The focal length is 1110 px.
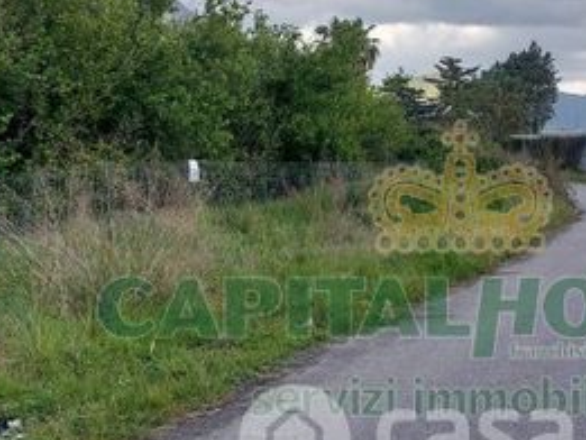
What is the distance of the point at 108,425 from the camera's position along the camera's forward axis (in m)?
6.47

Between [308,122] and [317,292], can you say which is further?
[308,122]

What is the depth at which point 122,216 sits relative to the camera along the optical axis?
11703 millimetres

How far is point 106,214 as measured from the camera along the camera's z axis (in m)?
12.1

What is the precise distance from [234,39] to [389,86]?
11417 mm

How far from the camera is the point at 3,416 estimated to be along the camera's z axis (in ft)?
22.4

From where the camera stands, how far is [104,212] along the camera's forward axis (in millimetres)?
12385

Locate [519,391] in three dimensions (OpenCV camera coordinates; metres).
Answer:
(1.47, 1.12, 7.07)

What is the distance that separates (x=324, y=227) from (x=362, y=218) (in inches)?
84.2

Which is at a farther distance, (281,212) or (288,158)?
(288,158)

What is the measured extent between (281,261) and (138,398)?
19.2 feet

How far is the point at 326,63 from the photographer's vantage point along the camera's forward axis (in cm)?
2511

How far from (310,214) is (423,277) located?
4.99 m

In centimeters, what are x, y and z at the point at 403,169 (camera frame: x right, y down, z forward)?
(212, -98, 2133)

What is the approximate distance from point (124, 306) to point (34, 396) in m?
2.49

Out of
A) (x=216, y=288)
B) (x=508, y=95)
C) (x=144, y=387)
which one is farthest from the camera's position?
(x=508, y=95)

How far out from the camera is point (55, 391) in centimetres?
717

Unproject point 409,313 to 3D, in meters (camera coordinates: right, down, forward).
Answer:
(1.13, 0.91, 10.72)

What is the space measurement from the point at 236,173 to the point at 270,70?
292 inches

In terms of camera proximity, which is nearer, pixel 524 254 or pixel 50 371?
pixel 50 371

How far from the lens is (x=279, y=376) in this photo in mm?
7960

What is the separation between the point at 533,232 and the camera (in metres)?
19.8

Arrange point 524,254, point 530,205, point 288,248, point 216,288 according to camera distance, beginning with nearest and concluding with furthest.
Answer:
point 216,288
point 288,248
point 524,254
point 530,205
